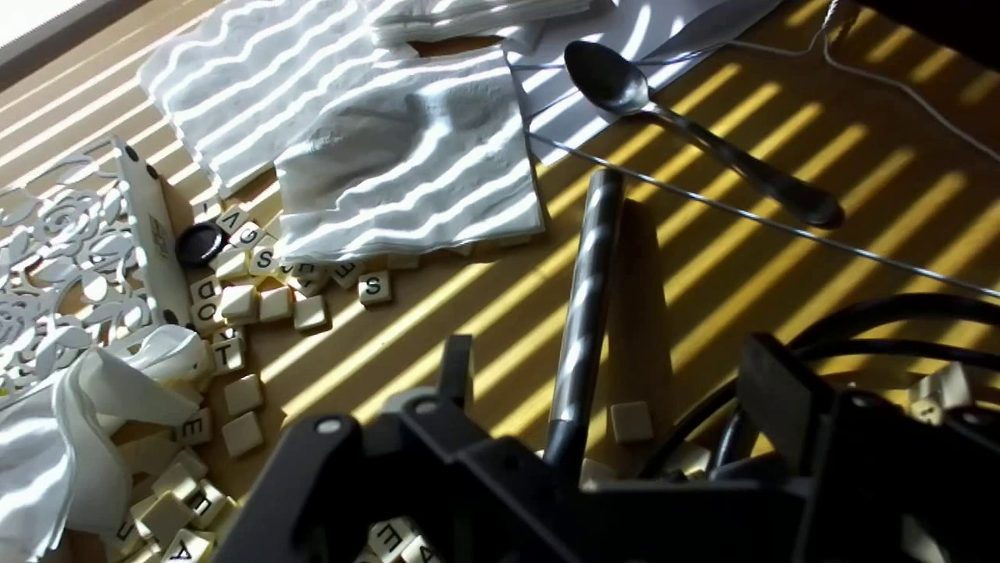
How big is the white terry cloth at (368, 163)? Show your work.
Real span ≈ 15.7 cm
Opposite edges: (278, 179), (523, 136)
Span in pixels = √((523 - 278)² + (179 - 136)²) = 249 px
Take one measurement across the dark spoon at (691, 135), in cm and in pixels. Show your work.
Real span ≈ 19.7 cm
Opposite edges: (565, 52), (832, 228)
Span in pixels = √((832 - 565)² + (228 - 52)²) = 320 px
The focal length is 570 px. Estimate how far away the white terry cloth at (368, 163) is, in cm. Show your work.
Depth = focal length × real span / span in pixels = 570 × 15.7 / 249 = 35.9 cm
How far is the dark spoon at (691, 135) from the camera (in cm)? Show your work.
Depth = focal length × real span / span in pixels = 570 × 19.7 / 320 = 35.1 cm
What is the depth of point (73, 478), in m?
0.279
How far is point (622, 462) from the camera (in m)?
0.277
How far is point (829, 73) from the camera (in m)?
0.358
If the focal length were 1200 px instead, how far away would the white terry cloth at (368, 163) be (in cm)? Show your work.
Depth = focal length × real span / span in pixels = 1200 × 15.7 / 249 = 75.7 cm
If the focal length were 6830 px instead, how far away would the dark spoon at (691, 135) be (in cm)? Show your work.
Depth = focal length × real span / span in pixels = 6830 × 19.7 / 320 = 420.5 cm
